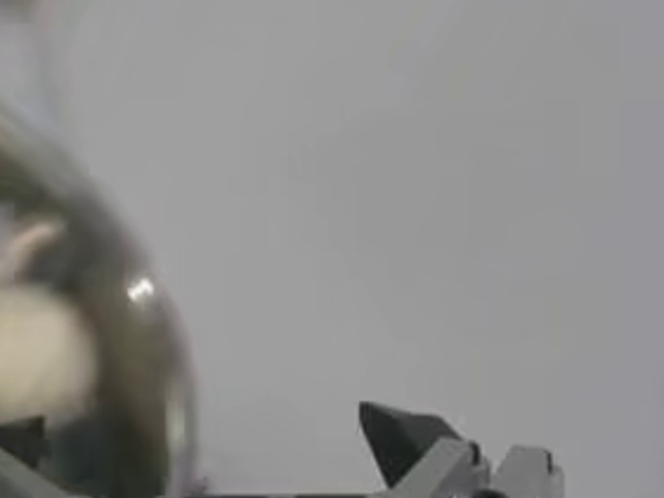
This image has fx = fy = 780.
The steamer at pixel column 147, row 364 lies at roughly 363 millimeters from the camera.
Of the pair the spot at pixel column 211, row 322 and the spot at pixel column 582, row 482, the one farther out is the spot at pixel column 211, row 322.
Behind the spot at pixel column 57, row 378, at a greater camera distance, sits the spot at pixel column 360, row 378, by 205 millimeters.
From where the picture was taken, the spot at pixel column 589, row 456 is about 446 millimeters away.
Of the spot at pixel column 651, row 213 and the spot at pixel column 308, row 362, the more remote from the camera is the spot at pixel column 308, row 362.
